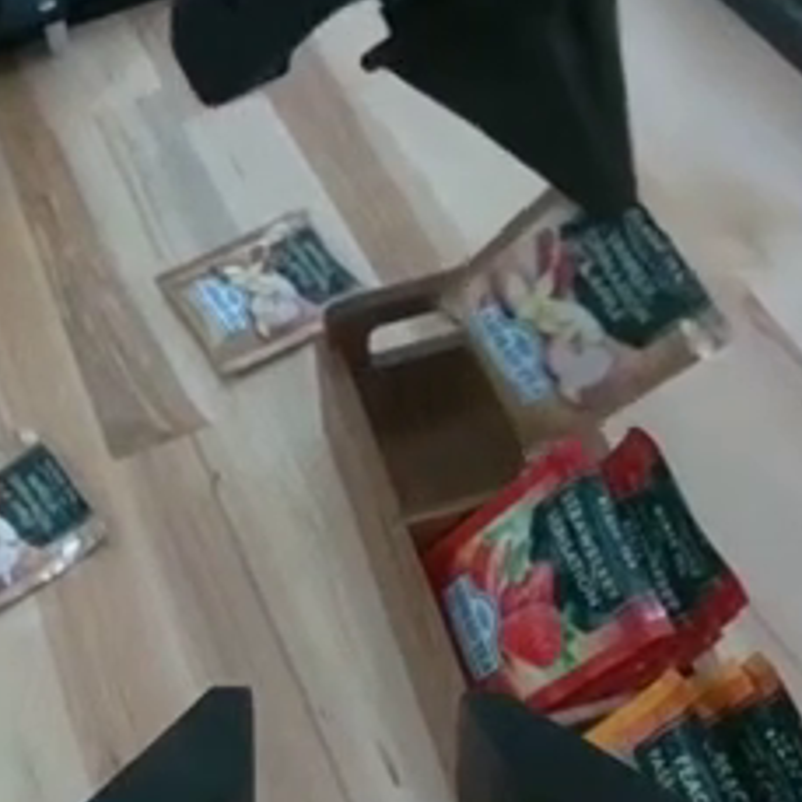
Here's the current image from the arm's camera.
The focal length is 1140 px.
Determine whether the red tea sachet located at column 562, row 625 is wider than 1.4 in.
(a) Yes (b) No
(a) Yes
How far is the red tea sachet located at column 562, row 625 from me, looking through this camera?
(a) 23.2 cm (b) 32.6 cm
(b) 32.6 cm
